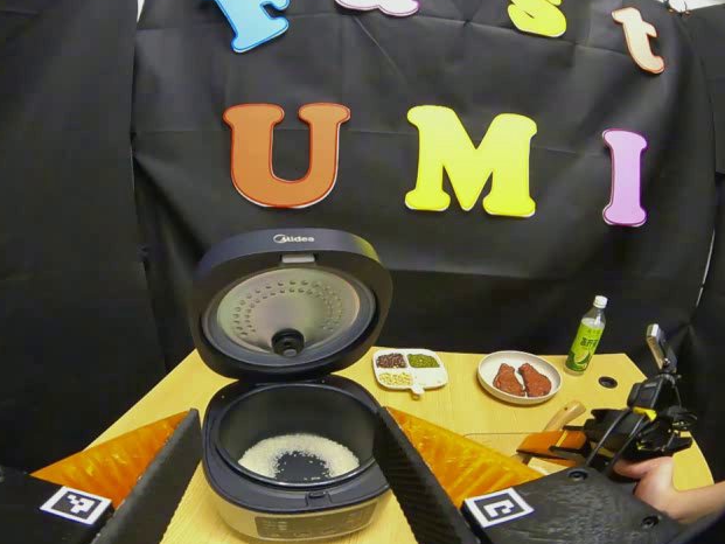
Query: Along the viewing direction, how far away is the point at 201,93, in centimetres? Roughly is fine.
Result: 74 cm.
Query: Pick the farther one: the point at 117,27 or the black rice cooker located at 290,503.
Result: The point at 117,27.
Query: In terms of distance to the camera, which is greater: the point at 260,112 or the point at 9,181?
Result: The point at 260,112.
